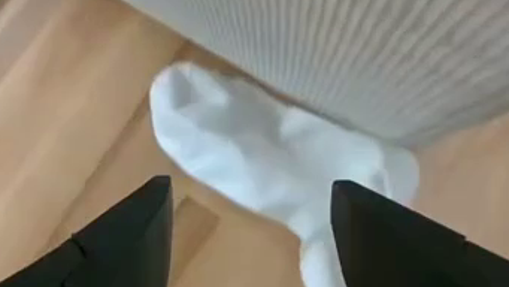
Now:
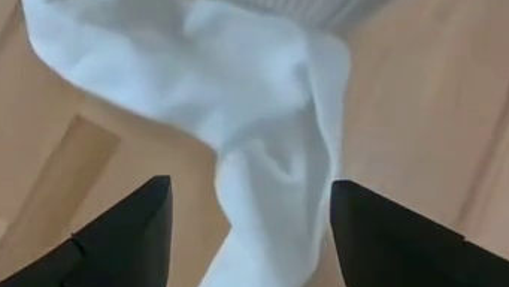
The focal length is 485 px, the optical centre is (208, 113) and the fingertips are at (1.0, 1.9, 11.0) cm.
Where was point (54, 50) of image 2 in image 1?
[176, 146]
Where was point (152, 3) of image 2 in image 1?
[255, 108]
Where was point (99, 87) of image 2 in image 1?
[206, 178]
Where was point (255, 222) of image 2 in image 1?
out of view
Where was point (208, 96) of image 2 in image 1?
[298, 195]
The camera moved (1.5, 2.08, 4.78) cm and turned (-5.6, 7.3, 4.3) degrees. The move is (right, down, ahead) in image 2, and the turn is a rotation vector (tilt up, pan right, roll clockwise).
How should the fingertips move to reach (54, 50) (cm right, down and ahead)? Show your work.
Same point in image 1: (176, 146)
Lens distortion: small
Without the rotation = (176, 146) rotated by (5.6, -7.3, -4.3) degrees = (114, 103)
Disparity in x = 114 - 54 = 60 px
Pixels from centre = 114 - 208 = -94 px
Depth = (focal length * move right - pixels from centre * move ahead) / disparity = (485 * 1.5 - (-94) * 4.78) / 60 = (727.5 - (-449.32)) / 60 = 1176.82 / 60 = 19.6 cm
Right of the camera = (x - centre x) * depth / focal length = (54 - 208) * 19.6 / 485 = -6.2 cm
Down from the camera = (y - centre y) * depth / focal length = (50 - 113) * 19.6 / 485 = -2.5 cm
From the fingertips = (right, down, depth) - fingertips = (-6.2, -2.5, 19.6) - (1.0, 1.9, 11.0) = (-7.2, -4.4, 8.6) cm
Between the fingers? no
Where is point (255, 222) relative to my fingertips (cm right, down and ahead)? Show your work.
Same point in image 1: out of view, so can't triangulate
Estimated depth: about 18.5 cm
Right of the camera = (x - centre x) * depth / focal length = (255 - 208) * 18.5 / 485 = 1.8 cm
Down from the camera = (y - centre y) * depth / focal length = (222 - 113) * 18.5 / 485 = 4.2 cm
From the fingertips = (right, down, depth) - fingertips = (1.8, 4.2, 18.5) - (1.0, 1.9, 11.0) = (0.8, 2.3, 7.5) cm
Between the fingers? no
